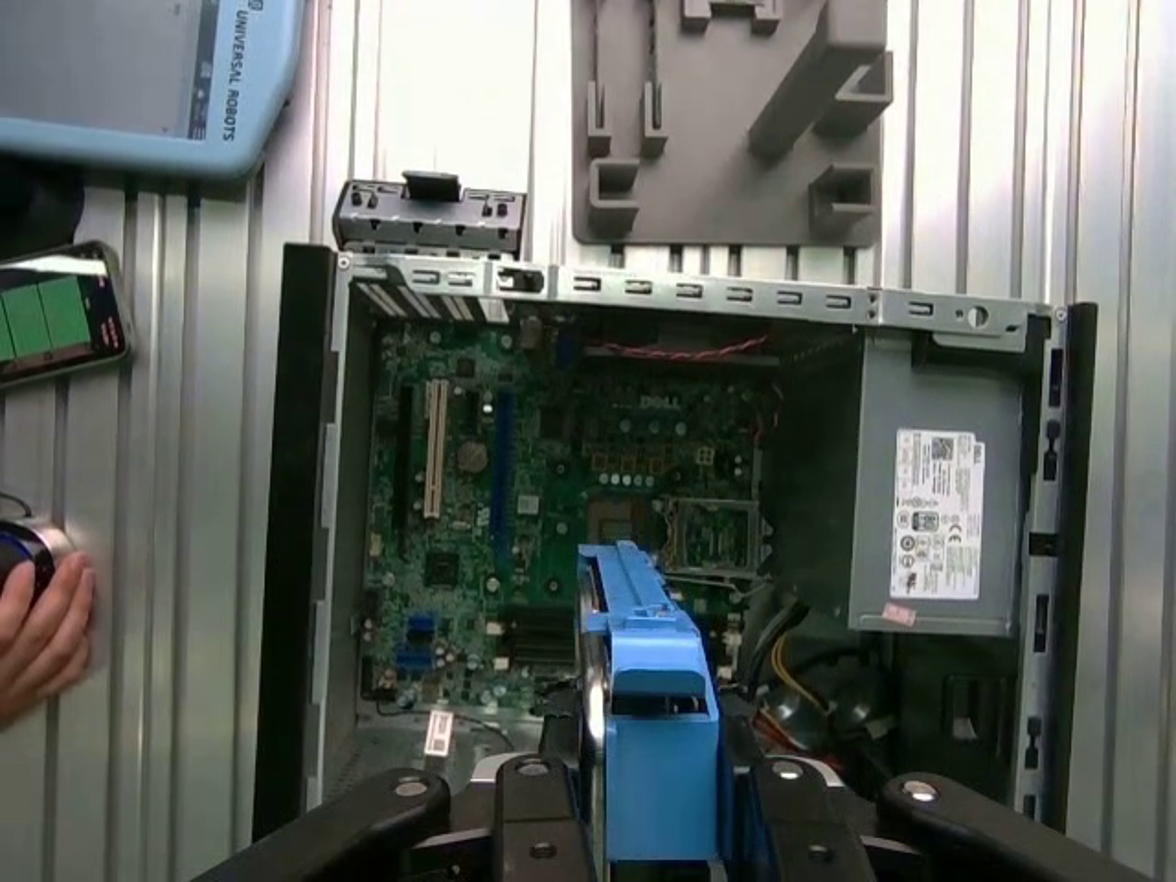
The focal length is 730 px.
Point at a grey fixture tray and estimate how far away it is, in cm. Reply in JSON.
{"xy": [728, 129], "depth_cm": 48.1}
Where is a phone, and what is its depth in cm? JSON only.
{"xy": [63, 320], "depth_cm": 45.2}
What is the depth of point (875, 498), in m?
0.332
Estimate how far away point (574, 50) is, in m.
0.475
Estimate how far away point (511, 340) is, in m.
0.462
